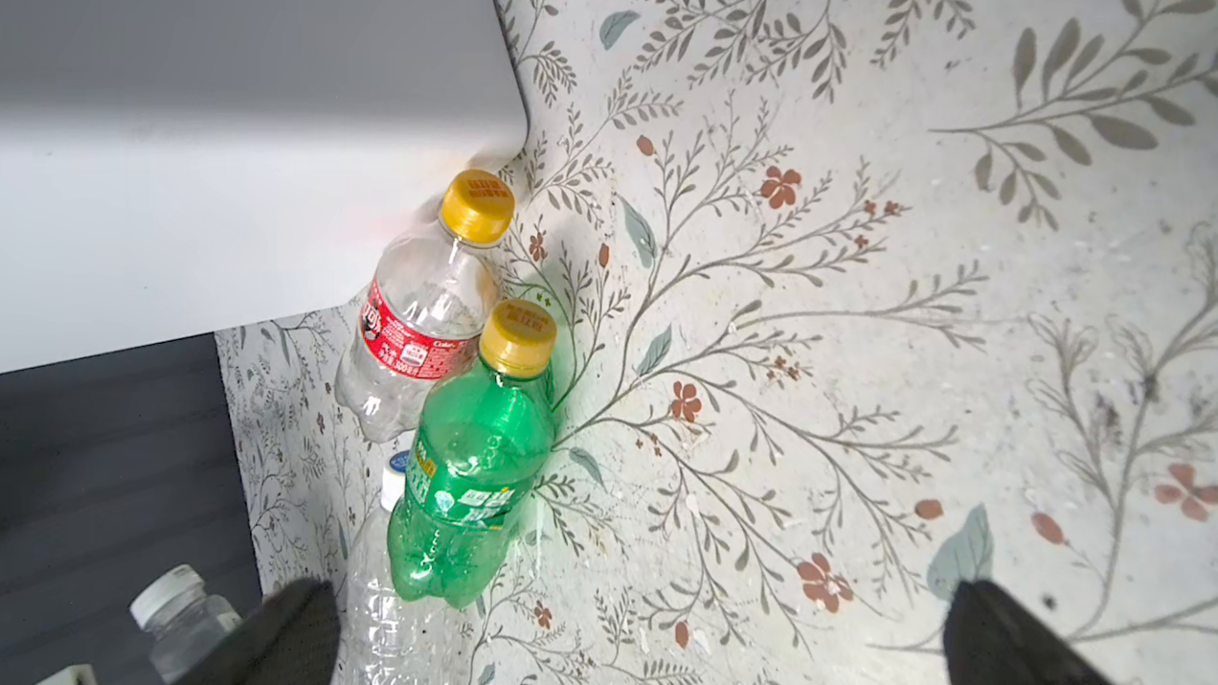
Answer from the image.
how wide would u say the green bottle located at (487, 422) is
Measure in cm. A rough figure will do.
around 5 cm
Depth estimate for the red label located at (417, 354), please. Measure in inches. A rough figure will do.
around 12 in
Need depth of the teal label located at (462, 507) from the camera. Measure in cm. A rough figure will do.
around 28 cm
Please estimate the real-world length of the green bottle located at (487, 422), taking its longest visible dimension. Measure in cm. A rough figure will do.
around 15 cm
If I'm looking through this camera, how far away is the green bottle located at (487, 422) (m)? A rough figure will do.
around 0.28 m
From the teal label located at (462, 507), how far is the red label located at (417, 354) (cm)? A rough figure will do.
around 7 cm
